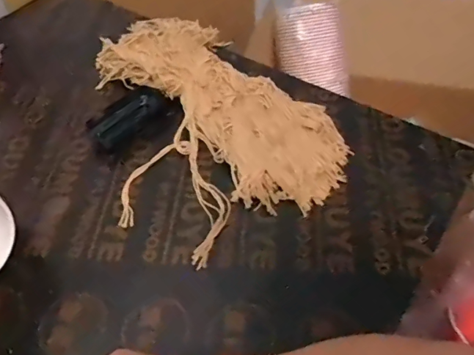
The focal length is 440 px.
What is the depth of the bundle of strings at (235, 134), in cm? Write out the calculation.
Opposite edges: (100, 37), (344, 180)
True size ≈ 37.1 cm
Size in the image = √((344 - 100)² + (180 - 37)²) = 283 px
Distance = focal length · true size / size in the image = 440 · 37.1 / 283 = 57.7 cm
